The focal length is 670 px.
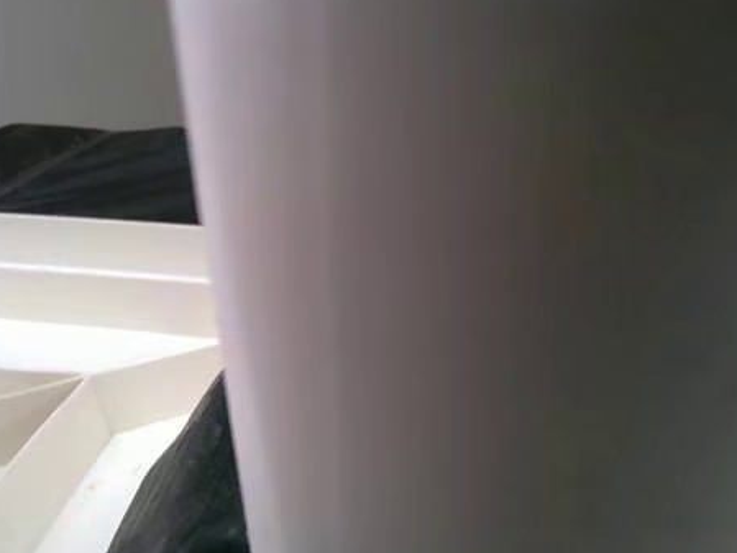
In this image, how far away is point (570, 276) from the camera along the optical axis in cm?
4.7

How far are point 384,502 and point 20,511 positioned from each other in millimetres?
235

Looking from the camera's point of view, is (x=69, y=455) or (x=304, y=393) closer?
(x=304, y=393)

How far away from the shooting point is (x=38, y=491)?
25.2cm

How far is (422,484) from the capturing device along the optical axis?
56 mm

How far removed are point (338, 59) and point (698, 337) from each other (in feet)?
0.11

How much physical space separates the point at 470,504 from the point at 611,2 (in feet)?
0.13

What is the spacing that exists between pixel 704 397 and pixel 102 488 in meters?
0.26

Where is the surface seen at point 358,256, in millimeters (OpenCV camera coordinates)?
(-1, -2, 51)

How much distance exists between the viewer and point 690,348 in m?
0.05

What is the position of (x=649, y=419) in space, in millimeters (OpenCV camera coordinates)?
(22, 11, 51)

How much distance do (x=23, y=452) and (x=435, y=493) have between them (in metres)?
0.25

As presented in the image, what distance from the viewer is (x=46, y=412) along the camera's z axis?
0.901 ft

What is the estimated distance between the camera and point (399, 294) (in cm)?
5.0

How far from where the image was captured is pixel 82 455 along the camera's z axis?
0.901ft

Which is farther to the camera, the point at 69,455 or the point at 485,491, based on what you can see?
the point at 69,455

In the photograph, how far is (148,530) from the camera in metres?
0.06

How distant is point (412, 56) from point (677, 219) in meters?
0.02

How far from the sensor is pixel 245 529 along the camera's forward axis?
64 millimetres

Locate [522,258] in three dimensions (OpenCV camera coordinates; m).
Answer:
(0.011, -0.001, 0.047)

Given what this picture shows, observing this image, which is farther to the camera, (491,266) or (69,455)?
(69,455)
